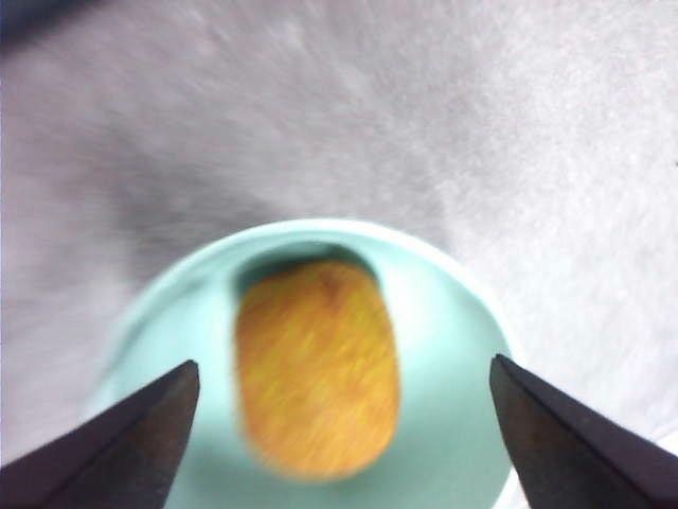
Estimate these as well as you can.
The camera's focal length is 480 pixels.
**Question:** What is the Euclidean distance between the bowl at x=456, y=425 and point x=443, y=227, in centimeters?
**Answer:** 8.1

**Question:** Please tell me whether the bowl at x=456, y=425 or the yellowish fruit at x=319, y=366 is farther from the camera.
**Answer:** bowl

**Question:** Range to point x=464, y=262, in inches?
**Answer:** 7.4

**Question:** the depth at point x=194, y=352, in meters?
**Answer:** 0.185

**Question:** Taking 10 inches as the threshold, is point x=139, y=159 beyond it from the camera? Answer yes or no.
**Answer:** No.

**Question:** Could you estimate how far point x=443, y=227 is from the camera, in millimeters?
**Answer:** 185

